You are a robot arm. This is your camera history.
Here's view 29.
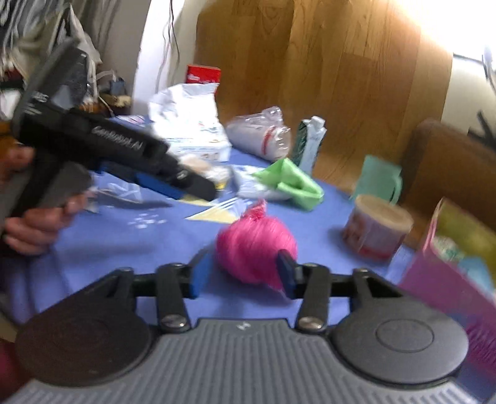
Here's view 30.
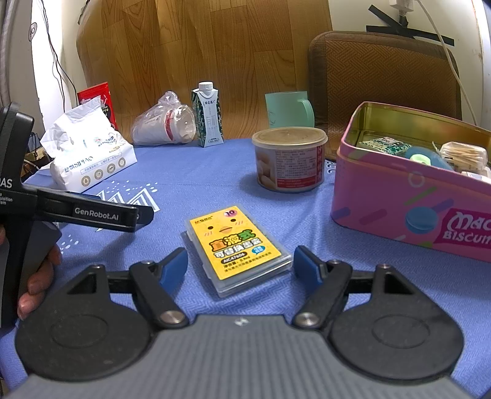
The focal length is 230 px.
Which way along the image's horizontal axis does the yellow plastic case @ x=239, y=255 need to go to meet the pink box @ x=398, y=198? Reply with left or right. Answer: Right
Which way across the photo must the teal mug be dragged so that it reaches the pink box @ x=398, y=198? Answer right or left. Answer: Right
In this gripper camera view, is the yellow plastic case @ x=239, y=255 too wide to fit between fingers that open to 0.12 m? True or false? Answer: False
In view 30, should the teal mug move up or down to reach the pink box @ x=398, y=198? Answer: Down
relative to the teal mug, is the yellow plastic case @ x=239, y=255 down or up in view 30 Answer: Down
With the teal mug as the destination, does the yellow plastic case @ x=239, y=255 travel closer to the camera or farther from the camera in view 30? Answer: Farther
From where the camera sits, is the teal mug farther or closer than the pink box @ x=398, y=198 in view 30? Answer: Farther
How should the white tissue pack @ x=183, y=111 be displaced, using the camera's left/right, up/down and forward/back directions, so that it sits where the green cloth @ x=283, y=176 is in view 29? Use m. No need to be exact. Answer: Right by 0.16 m, down by 0.12 m, back by 0.04 m
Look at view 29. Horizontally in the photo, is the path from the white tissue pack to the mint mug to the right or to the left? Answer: Right
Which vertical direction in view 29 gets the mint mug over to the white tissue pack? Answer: Up
